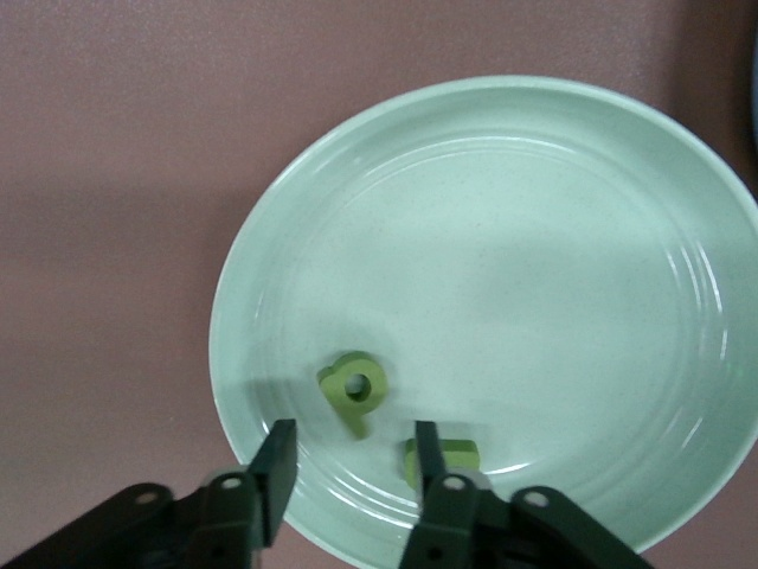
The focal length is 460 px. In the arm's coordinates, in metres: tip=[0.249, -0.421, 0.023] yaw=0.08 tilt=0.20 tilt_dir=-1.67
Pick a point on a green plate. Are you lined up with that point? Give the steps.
Green plate: pixel (498, 191)
Spot straight below the gripper: (359, 424)
Gap right in the image ~ 0.051 m
Gap up in the image ~ 0.093 m
Image right, in the arm's axes = (cos(yaw), sin(yaw)) = (cos(0.08), sin(0.08)) = (0.997, 0.080)
Image up, in the arm's axes = (-sin(yaw), cos(yaw)) = (-0.080, 0.997)
Move = gap right * image right + gap up * image up = 0.051 * (0.997, 0.080) + 0.093 * (-0.080, 0.997) = (0.043, 0.097) m
Goal = tip + move = (0.249, -0.421) + (0.043, 0.097) = (0.292, -0.324) m
Length of the move = sqrt(0.043**2 + 0.097**2) = 0.106 m
Lined up (within 0.02 m)? 0.106 >= 0.02, so no
